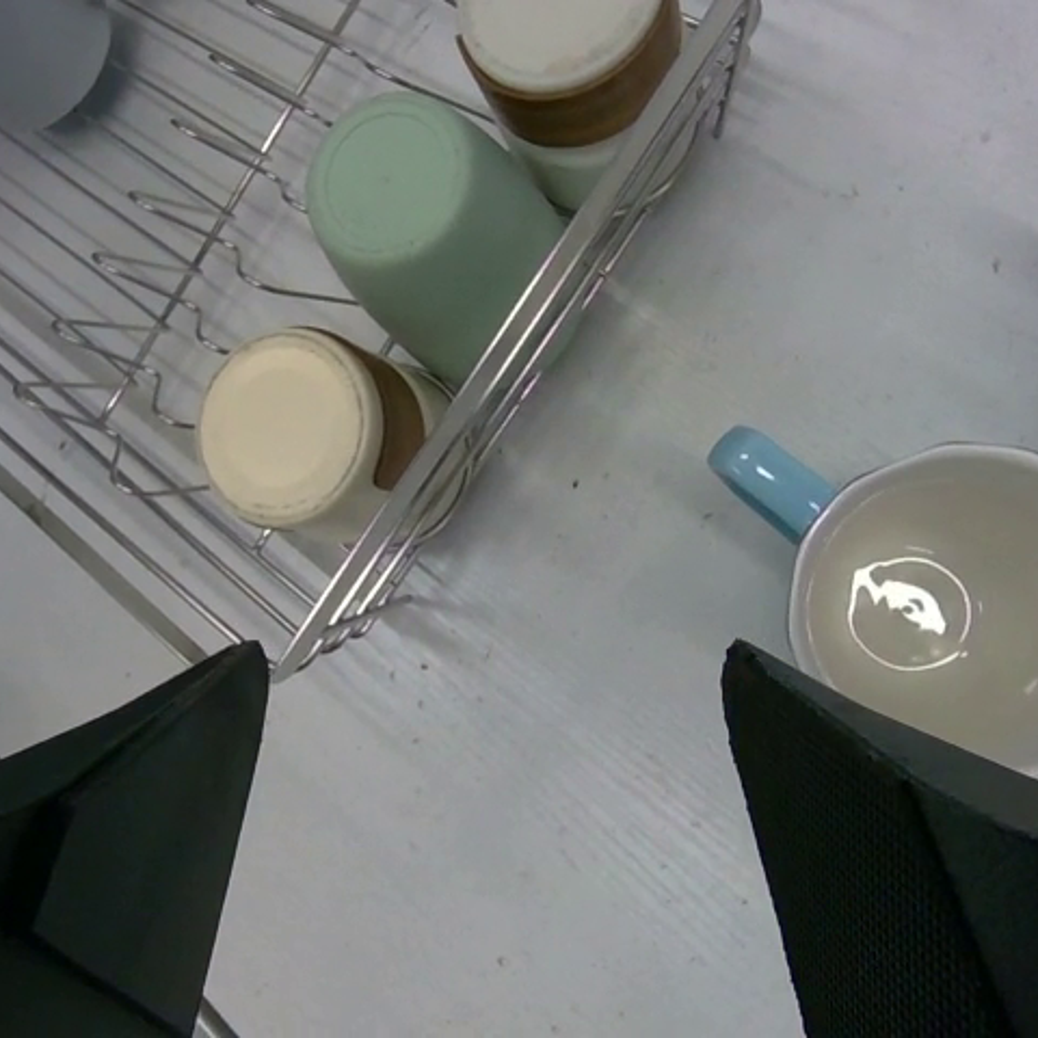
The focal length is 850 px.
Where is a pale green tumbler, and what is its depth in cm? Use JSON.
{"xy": [433, 225], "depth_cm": 23.5}
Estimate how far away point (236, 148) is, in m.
0.420
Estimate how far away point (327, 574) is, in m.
0.383
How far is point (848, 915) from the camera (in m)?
0.093
